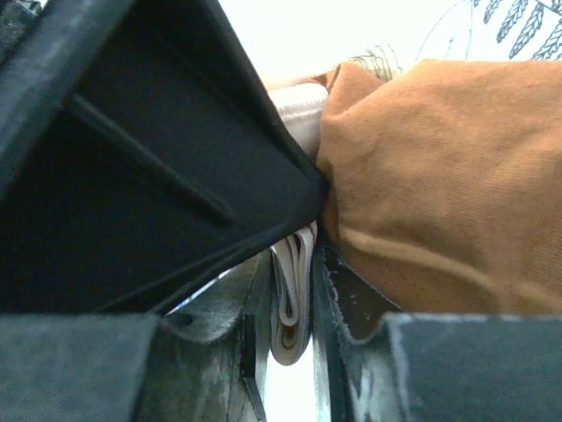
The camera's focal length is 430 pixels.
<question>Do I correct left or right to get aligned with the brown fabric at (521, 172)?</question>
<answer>Right, no doubt.</answer>
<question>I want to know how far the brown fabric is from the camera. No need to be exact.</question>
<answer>About 83 mm.</answer>
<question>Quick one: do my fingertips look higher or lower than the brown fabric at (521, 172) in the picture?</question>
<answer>The fingertips are lower in the picture.</answer>
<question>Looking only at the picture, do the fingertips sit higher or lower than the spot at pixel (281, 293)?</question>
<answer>The fingertips are higher in the picture.</answer>
